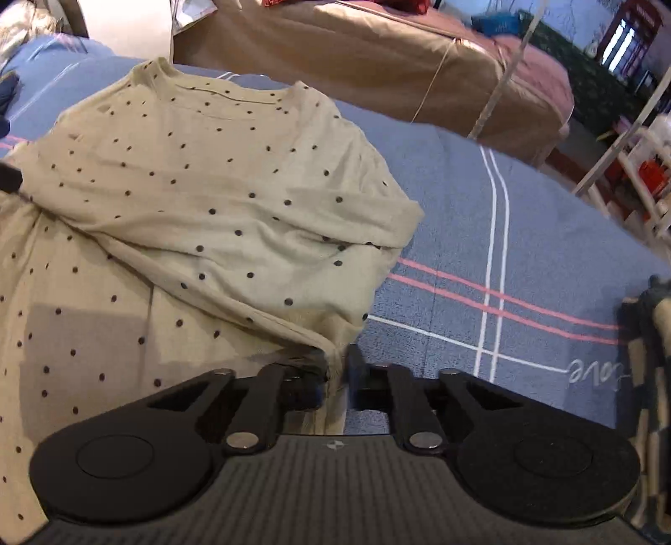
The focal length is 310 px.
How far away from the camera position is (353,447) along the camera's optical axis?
2.08 inches

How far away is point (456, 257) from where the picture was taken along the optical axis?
0.701ft

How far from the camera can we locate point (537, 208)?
0.260 metres

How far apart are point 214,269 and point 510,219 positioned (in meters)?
0.243

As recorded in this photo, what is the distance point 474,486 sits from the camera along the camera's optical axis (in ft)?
0.128

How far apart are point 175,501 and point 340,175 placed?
205mm

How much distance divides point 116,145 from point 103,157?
13 mm

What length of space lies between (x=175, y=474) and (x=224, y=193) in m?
0.150

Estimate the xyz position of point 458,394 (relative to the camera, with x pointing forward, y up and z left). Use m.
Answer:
(0.070, -0.030, -0.031)

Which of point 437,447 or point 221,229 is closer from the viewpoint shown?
point 437,447

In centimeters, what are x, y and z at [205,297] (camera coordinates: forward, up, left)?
(13.4, -1.1, 6.1)

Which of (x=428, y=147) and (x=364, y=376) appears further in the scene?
(x=428, y=147)

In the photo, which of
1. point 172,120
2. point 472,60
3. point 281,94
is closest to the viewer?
point 172,120

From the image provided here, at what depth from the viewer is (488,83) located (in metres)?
0.712

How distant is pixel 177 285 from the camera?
13.4 cm

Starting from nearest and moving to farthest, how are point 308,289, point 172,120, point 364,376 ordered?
1. point 364,376
2. point 308,289
3. point 172,120

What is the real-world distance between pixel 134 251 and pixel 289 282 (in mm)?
85

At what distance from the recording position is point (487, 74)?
690 mm

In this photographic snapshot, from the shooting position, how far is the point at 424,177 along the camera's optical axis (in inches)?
9.80

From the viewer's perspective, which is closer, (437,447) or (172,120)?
(437,447)

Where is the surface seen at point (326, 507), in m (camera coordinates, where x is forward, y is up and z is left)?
(0.038, -0.036, 0.002)

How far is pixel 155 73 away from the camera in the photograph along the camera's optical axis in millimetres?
206

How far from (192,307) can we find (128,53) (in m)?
0.877
